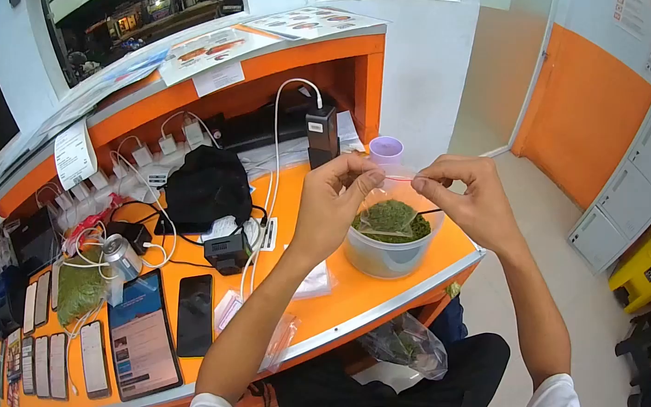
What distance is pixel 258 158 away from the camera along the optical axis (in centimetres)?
66.9

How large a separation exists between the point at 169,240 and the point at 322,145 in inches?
15.59

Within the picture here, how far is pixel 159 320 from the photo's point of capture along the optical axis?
1.448 feet

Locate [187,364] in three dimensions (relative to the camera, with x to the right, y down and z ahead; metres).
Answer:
(-0.245, 0.272, 0.390)

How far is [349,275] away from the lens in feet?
1.611

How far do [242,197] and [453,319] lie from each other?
828 mm

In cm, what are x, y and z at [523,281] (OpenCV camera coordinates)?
(22.1, 8.5, 25.2)

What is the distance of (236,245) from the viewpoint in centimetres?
46.9

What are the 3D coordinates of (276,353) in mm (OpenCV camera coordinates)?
(-80, 234, 399)

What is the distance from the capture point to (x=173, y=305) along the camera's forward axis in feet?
1.512

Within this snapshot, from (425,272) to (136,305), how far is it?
58.3 cm

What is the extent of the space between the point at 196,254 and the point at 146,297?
14.7 centimetres

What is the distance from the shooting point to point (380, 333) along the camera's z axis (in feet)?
2.289

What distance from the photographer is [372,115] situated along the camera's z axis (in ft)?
2.173

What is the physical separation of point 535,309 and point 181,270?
609 mm

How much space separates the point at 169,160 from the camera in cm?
67.9

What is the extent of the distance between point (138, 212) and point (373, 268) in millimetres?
599

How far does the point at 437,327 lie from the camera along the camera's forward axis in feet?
2.744
